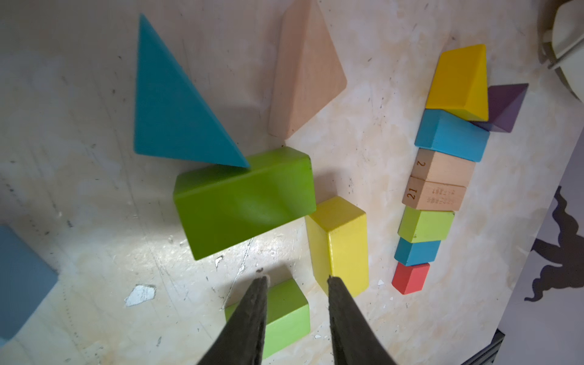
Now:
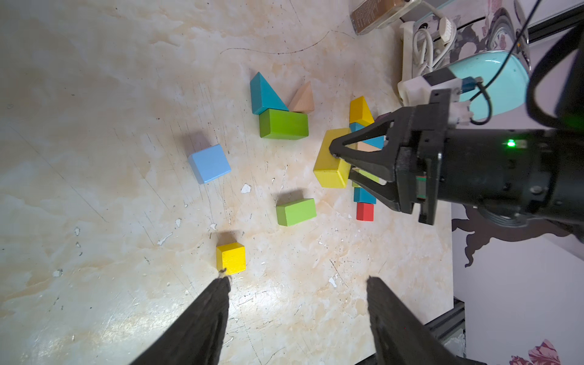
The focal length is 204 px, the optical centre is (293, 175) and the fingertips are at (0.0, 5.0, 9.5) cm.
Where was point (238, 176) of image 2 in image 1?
[112, 276]
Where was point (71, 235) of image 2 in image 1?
out of view
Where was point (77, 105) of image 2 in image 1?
out of view
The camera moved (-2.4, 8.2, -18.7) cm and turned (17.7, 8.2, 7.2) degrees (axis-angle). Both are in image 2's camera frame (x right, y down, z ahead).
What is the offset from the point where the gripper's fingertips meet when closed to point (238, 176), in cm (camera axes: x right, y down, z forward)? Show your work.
In image 1: (112, 276)
Lens distortion: small
With the camera's turn undone = (112, 276) rotated by (-17.7, -8.2, -7.2) degrees = (7, 445)
Parallax in y = 445 − 176 = 269 px
Pixels from centre = 445 − 175 = 270 px
Depth = (focal length × move down − pixels from centre × move ahead) ÷ parallax = (204 × 8.2 − 270 × (-18.7)) ÷ 269 = (1672.8 − (-5049)) ÷ 269 = 6721.8 ÷ 269 = 25.0 cm
Right of the camera = (x − centre x) × depth ÷ focal length = (238 − 293) × 25.0 ÷ 204 = -6.7 cm
Down from the camera = (y − centre y) × depth ÷ focal length = (176 − 175) × 25.0 ÷ 204 = 0.1 cm
From the fingertips = (right, down, depth) − fingertips = (-6.7, 0.1, 25.0) − (0.0, 5.0, 9.5) = (-6.7, -4.9, 15.5) cm
Would closing now pinch that exact spot? no
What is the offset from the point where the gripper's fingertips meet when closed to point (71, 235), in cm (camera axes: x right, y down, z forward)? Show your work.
In image 1: out of view, so can't triangulate
Depth ≈ 16.9 cm
Right of the camera ≈ -18.5 cm
Down from the camera ≈ 4.7 cm
From the fingertips = (right, down, depth) − fingertips = (-18.5, 4.7, 16.9) − (0.0, 5.0, 9.5) = (-18.5, -0.3, 7.4) cm
Would closing now pinch that exact spot? no
